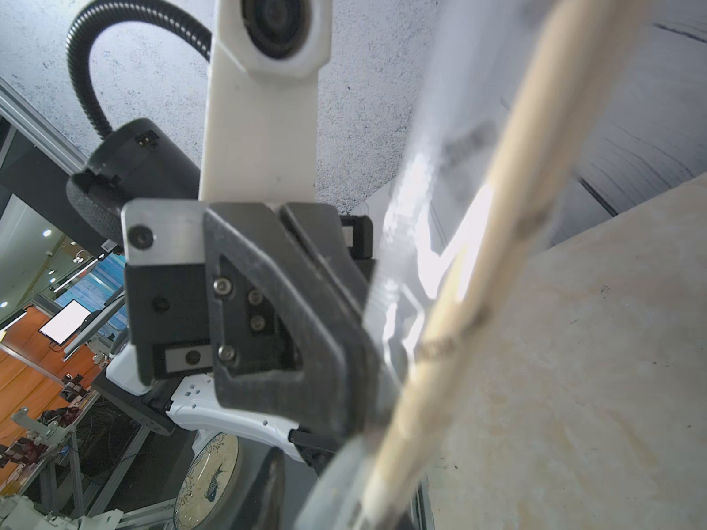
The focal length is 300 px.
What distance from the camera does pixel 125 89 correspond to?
43.2 cm

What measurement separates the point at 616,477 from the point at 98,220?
1.348ft

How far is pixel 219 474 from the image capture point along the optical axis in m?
0.529

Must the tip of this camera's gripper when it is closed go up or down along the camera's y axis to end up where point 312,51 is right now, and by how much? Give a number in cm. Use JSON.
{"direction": "up", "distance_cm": 11.7}

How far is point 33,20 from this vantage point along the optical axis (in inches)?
14.94

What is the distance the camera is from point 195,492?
52.6 centimetres

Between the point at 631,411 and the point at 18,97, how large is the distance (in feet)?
2.862

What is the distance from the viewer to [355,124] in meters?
0.439

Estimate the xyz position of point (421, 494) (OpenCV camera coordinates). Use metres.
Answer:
(0.076, 0.245, 0.336)

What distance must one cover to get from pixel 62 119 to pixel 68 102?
0.032m

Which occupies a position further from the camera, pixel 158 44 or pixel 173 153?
pixel 158 44

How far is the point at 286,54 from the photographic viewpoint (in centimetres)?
9.3

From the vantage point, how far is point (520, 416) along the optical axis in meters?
0.339

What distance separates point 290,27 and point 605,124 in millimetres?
496

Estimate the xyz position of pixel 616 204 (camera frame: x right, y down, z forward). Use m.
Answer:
(0.376, -0.080, 0.481)

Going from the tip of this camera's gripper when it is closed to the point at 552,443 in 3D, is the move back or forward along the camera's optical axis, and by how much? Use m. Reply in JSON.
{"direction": "forward", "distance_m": 0.215}

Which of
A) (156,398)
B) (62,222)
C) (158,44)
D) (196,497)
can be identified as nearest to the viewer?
(156,398)

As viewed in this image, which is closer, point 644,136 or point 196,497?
point 644,136

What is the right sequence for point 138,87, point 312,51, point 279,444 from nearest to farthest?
point 312,51
point 279,444
point 138,87

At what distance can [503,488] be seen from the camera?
300 mm

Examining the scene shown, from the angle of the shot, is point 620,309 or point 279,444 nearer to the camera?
point 279,444

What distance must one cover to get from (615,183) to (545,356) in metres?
0.269

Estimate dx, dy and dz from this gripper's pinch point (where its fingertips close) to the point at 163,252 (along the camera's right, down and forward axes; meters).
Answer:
(-0.054, -0.060, 0.001)

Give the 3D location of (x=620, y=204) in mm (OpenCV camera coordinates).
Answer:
(381, -79, 480)

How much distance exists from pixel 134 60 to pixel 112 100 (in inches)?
2.94

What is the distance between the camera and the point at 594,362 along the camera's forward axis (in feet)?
1.104

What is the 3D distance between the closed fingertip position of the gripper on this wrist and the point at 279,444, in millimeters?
246
